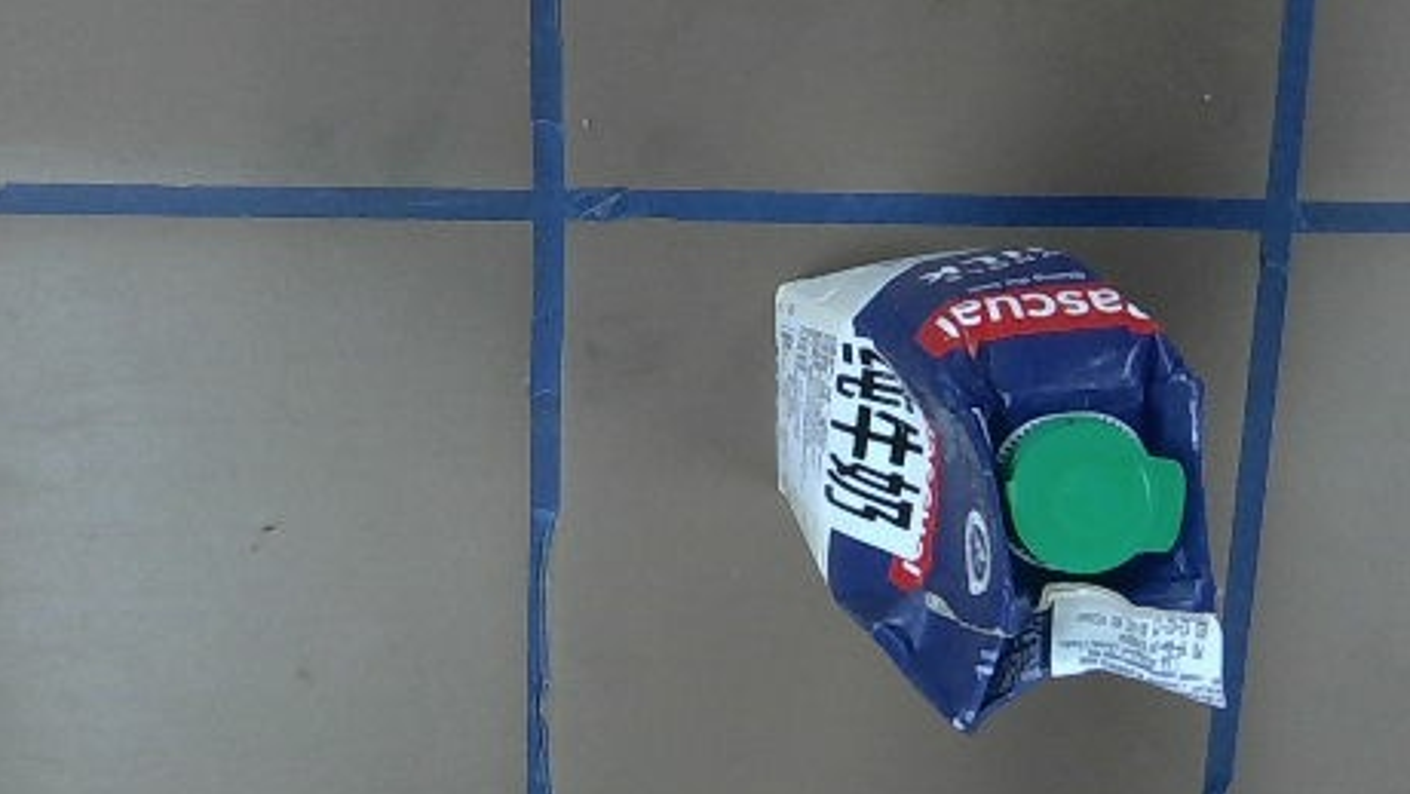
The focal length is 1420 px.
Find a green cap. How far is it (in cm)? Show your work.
Pixel: (1095, 504)
Opposite edges: (1009, 493), (1184, 493)
Size in pixels = 1184 - 1009 = 175 px
Physical size ≈ 3.5 cm
Distance from the camera = focal length × physical size / size in pixels = 1420 × 3.5 / 175 = 28.4 cm
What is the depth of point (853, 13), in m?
0.448
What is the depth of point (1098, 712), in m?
0.495
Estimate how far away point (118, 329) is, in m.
0.464
